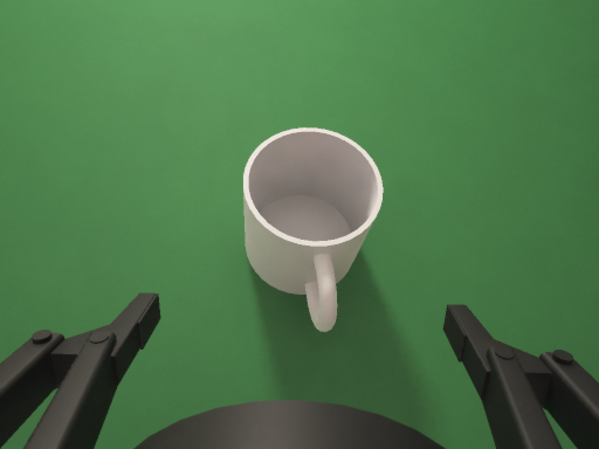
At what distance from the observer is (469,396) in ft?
0.933

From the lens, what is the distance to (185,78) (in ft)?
1.280

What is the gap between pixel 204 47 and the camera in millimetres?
411

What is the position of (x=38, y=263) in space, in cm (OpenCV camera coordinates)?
(-17.8, 2.7, 29.9)

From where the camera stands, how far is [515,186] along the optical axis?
36.8 cm

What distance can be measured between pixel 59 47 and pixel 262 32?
185 mm

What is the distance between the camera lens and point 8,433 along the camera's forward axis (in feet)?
0.327

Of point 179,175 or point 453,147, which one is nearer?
point 179,175

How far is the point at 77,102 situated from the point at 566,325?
0.417 metres

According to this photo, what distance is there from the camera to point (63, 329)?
281 mm

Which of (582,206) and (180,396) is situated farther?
(582,206)

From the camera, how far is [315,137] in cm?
27.8

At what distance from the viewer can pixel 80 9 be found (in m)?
0.419

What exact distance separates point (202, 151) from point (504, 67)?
30.9 cm

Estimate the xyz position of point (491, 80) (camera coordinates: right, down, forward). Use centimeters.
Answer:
(18.6, -14.0, 42.6)

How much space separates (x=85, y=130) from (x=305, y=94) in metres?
0.187

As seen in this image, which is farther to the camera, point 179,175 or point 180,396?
point 179,175
